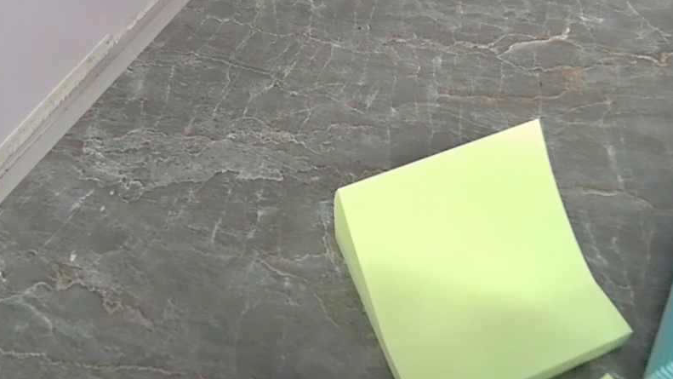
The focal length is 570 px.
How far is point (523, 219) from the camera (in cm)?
20.2
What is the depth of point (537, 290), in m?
0.20
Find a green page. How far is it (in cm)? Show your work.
Position in the image: (487, 306)
Edge pixels: (368, 316), (570, 228)
Apparent size = √((570 − 368)² + (316 − 228)²) = 220 px
Actual size ≈ 7.7 cm
Distance from the camera = focal length × actual size / apparent size = 570 × 7.7 / 220 = 19.9 cm
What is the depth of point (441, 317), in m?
0.19
